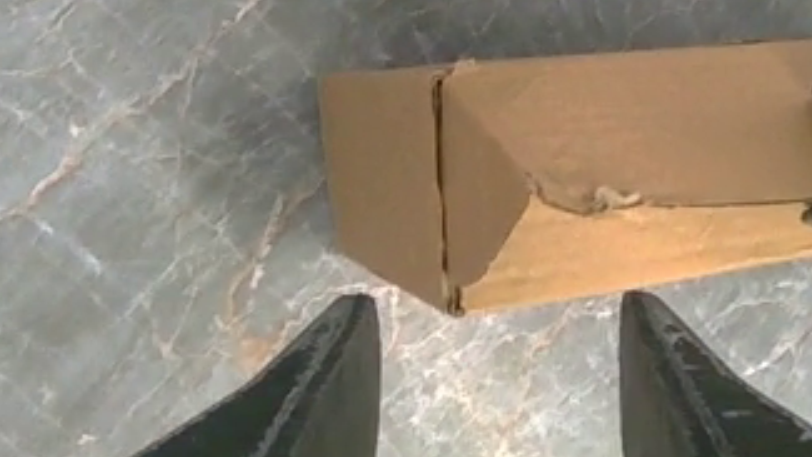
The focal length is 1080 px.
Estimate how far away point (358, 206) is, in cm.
28.1
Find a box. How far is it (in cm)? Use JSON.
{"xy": [548, 178], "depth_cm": 20.1}
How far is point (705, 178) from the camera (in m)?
0.22
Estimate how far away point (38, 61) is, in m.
0.28
